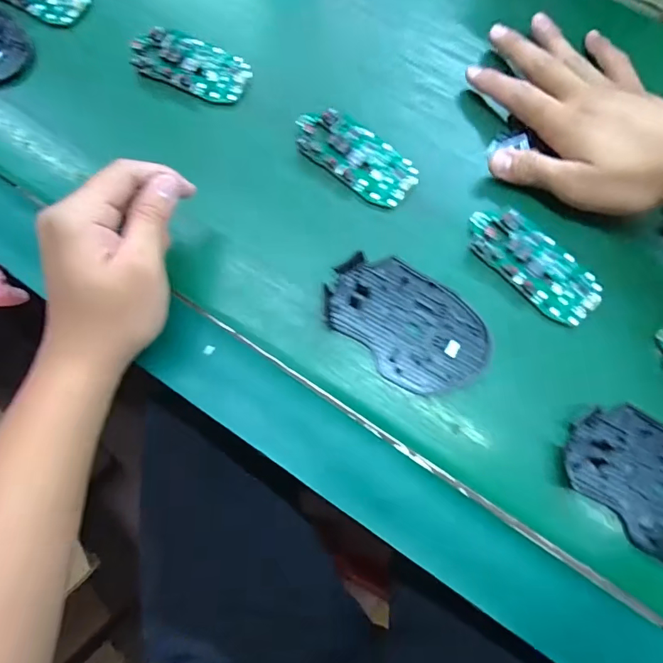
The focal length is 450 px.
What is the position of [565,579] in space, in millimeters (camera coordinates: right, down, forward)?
(142, 151, 272)

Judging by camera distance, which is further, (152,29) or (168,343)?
(152,29)

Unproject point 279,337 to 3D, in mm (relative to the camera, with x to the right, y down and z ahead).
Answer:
(-36, 4, 309)

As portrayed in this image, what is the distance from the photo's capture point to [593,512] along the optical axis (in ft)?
0.916

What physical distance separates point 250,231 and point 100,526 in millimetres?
702

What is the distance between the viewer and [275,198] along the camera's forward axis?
0.347 meters

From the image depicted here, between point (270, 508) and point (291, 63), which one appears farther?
point (270, 508)

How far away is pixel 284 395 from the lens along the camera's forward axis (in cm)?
29.5

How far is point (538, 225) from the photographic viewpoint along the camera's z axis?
32.1 cm

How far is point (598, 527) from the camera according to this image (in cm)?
27.7

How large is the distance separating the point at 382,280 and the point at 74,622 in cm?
79.1

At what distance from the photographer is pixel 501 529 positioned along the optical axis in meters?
0.281

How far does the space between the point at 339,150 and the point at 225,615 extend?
43.9cm

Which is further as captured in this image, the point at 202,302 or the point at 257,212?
the point at 257,212

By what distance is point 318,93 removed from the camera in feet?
1.215

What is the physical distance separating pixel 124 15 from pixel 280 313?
0.922 feet

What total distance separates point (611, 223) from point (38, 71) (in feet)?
1.513

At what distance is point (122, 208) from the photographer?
0.840ft

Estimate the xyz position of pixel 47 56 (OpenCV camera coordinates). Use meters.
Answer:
(-0.231, -0.224, 0.364)

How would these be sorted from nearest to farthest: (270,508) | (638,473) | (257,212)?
(638,473)
(257,212)
(270,508)

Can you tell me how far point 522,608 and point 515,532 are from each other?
4.3 centimetres

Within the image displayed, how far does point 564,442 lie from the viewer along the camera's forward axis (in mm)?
289

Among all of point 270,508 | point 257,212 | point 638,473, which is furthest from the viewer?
point 270,508
